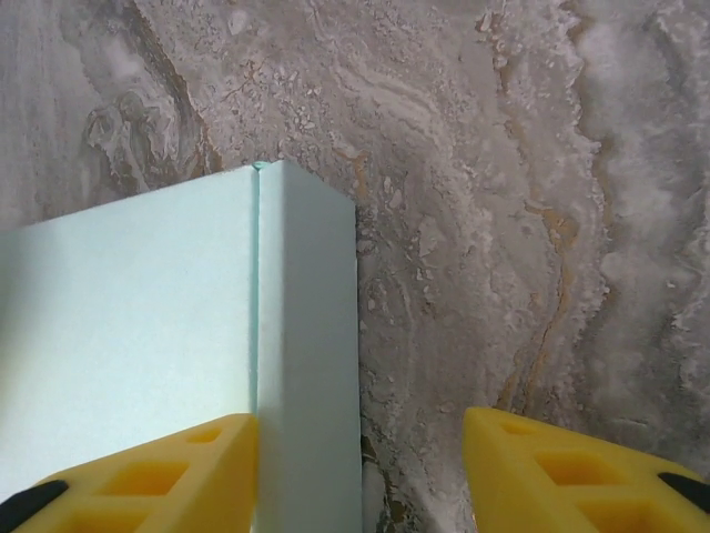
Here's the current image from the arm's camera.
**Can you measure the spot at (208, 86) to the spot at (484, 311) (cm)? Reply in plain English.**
The segment joining the spot at (208, 86) and the spot at (484, 311) has a length of 14.6 cm.

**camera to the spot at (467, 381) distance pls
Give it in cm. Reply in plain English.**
The z-distance from the camera to the spot at (467, 381) is 11.2 cm.

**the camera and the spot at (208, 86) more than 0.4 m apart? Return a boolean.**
false

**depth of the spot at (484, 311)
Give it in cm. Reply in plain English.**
From the lens, the spot at (484, 311) is about 11.2 cm away.

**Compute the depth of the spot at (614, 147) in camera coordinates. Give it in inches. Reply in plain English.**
Relative to the camera, the spot at (614, 147) sits at a depth of 4.0 in.

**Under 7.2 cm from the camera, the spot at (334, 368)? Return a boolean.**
false

